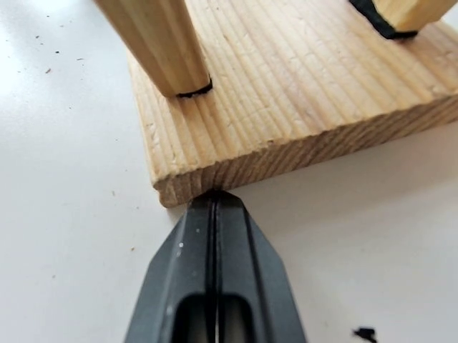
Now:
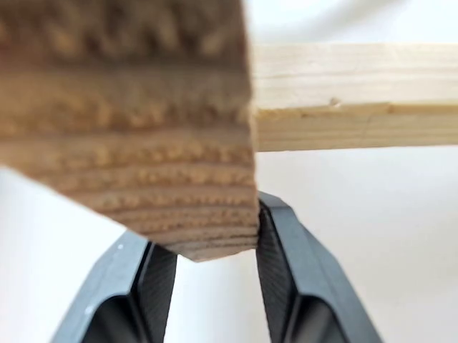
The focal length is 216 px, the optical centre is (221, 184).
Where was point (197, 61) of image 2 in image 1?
moved
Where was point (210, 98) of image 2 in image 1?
moved
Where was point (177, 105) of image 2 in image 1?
moved
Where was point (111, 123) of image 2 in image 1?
moved
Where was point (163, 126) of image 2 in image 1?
moved
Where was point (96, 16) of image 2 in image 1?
moved
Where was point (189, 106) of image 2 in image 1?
moved
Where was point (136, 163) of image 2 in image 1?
moved
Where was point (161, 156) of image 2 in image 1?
moved
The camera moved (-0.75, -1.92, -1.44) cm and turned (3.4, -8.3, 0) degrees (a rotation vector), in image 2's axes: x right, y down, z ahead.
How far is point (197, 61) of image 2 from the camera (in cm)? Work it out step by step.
Same point in image 1: it moved, so can't triangulate
Estimated depth ≈ 3.5 cm
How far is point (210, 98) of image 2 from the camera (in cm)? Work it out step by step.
Same point in image 1: it moved, so can't triangulate
Estimated depth ≈ 3.8 cm
